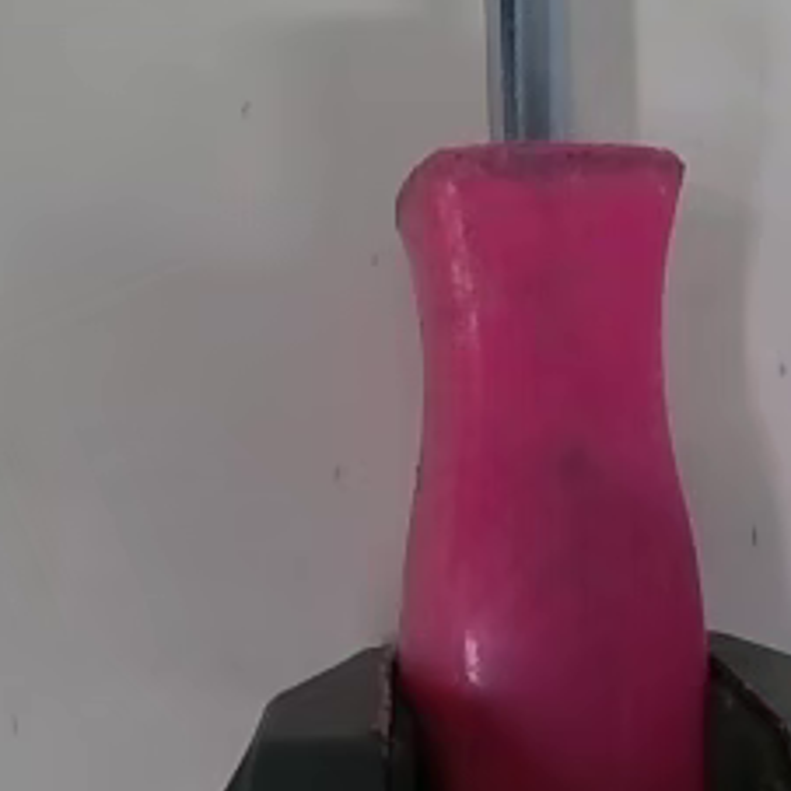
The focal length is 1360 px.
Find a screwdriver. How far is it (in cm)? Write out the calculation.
Position in the image: (544, 365)
Edges: (405, 579), (695, 570)
Size in the image = √((695 − 405)² + (579 − 570)²) = 290 px
True size ≈ 1.9 cm
Distance from the camera = focal length × true size ÷ size in the image = 1360 × 1.9 ÷ 290 = 8.9 cm
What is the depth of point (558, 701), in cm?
8.5
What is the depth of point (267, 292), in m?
0.096
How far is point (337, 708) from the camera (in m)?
0.085
